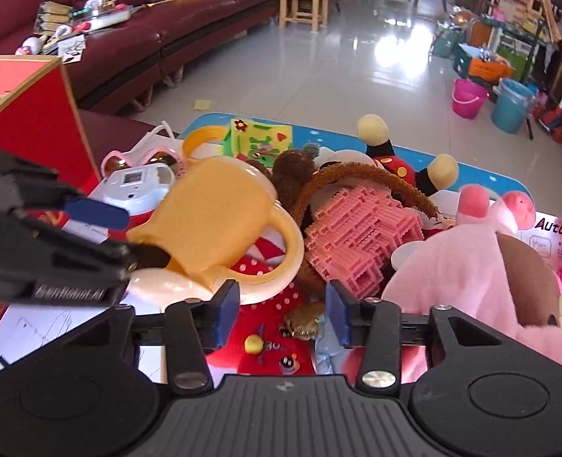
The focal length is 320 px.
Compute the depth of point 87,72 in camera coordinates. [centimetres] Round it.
approx. 98 centimetres
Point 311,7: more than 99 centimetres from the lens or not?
yes
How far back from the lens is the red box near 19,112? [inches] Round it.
approx. 10 inches
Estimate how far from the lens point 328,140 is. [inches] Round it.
approx. 19 inches
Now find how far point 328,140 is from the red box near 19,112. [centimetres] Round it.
approx. 43 centimetres
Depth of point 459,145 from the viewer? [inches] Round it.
approx. 51 inches
